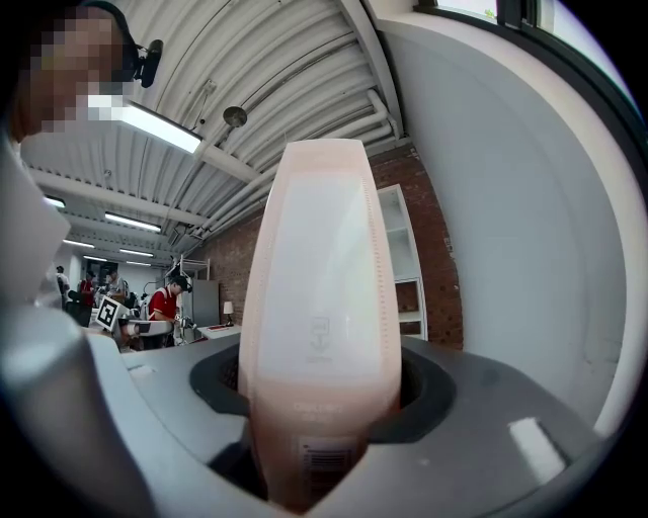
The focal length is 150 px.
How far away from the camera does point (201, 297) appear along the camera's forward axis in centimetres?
223.0

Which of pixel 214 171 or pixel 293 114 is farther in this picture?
pixel 214 171

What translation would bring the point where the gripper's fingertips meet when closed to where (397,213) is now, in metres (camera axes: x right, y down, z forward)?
(0.617, -0.403, 1.053)

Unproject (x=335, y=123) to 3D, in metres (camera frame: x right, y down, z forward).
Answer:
(0.135, -1.402, 1.316)

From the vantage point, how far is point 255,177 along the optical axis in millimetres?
1858

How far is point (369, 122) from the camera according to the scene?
38.68 inches

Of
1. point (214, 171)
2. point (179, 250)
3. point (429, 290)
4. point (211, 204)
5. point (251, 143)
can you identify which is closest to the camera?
point (429, 290)

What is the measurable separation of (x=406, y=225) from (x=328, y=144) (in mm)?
963

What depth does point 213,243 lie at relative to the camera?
3106 mm

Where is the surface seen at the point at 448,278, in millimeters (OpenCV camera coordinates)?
(940, 167, 960)

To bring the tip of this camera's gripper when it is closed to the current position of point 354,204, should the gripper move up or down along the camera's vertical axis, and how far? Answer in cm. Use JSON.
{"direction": "up", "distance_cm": 8.4}

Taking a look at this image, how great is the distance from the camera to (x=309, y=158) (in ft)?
0.33

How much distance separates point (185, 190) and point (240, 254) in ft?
4.92

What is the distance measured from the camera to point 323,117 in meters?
1.28

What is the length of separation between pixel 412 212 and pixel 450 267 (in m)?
0.53

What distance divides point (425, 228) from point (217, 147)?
2.39 meters

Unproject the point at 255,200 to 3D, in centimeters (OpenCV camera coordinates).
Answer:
(-96.8, -80.5, 203.5)

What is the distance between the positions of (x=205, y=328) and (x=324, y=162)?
102.27 inches

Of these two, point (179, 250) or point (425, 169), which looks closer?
point (425, 169)

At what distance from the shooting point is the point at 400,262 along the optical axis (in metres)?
1.10

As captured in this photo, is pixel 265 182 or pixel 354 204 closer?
pixel 354 204

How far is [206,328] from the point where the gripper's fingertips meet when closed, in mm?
2520

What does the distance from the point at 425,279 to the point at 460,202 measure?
2.008 ft

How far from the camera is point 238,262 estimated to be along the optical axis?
2.38 metres

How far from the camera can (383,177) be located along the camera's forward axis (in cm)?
131.9

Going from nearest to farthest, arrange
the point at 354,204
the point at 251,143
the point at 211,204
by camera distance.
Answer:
the point at 354,204 → the point at 251,143 → the point at 211,204

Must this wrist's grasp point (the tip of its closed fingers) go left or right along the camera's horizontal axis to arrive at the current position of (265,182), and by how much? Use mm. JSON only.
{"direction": "left", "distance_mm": 726}
